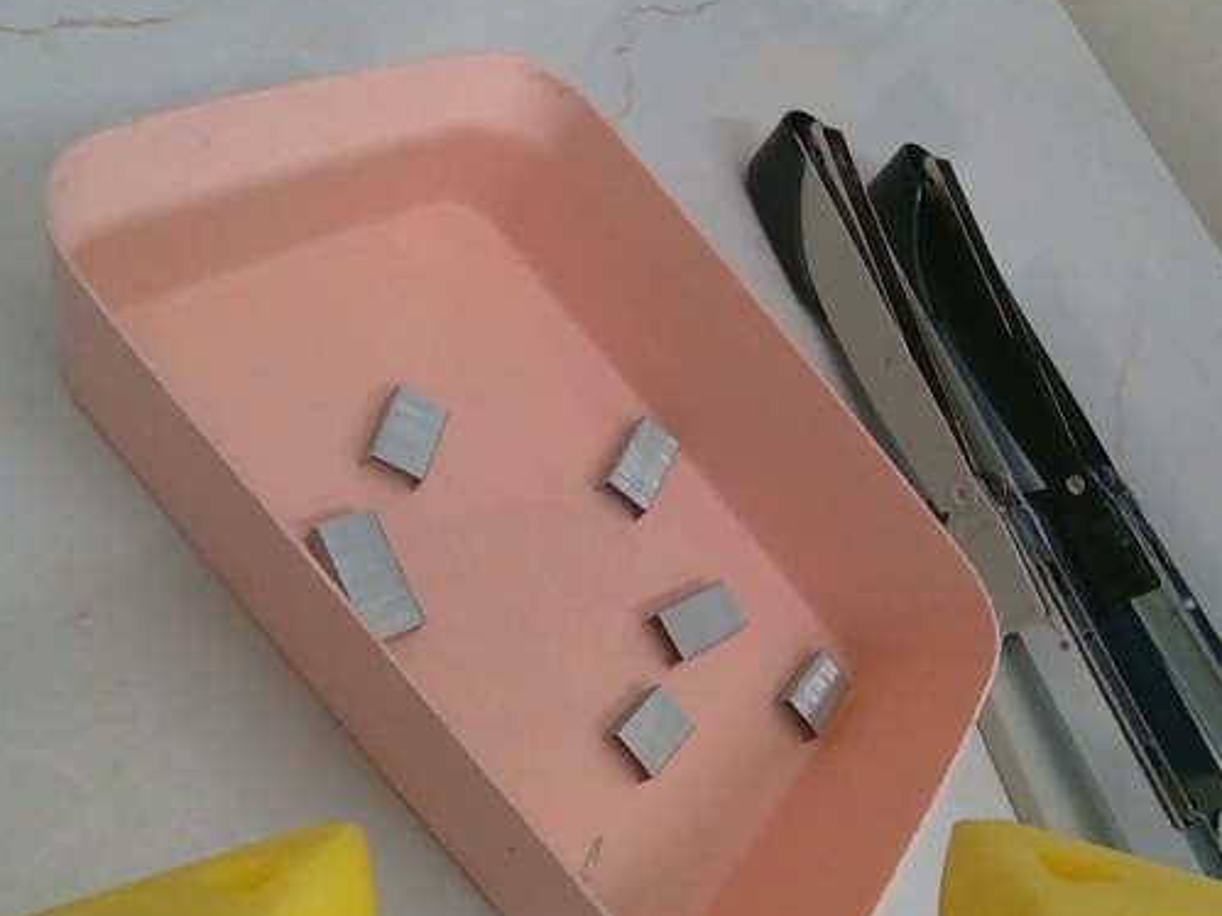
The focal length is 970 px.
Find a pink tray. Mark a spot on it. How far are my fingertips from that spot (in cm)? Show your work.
Where the fingertips would meet: at (659, 871), depth ≈ 9.4 cm
Pink tray: at (437, 226), depth ≈ 23.8 cm
Ahead = object depth - fingertip depth = 23.8 - 9.4 = 14.4 cm
Right of the fingertips ≈ -5.3 cm
Down from the fingertips ≈ -10.6 cm
Straight-line distance = √(ahead² + right² + down²) = √(14.4² + (-5.3)² + (-10.6)²) = 18.6 cm
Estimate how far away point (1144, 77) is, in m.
0.69
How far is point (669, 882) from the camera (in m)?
0.19
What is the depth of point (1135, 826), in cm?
25.8
